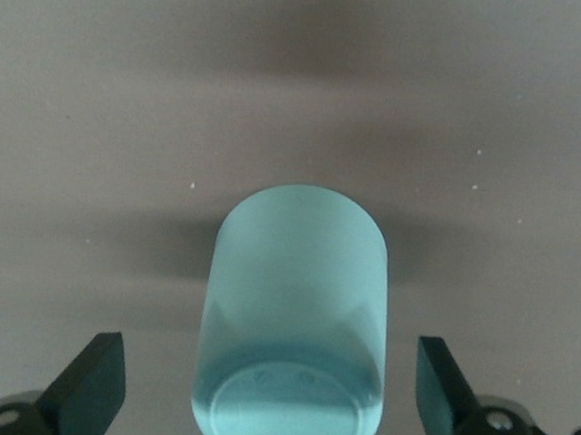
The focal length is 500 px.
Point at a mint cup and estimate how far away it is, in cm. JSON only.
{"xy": [286, 399], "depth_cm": 13.8}
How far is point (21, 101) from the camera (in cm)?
20.1
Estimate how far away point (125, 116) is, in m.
0.201
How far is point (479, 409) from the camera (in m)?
0.111
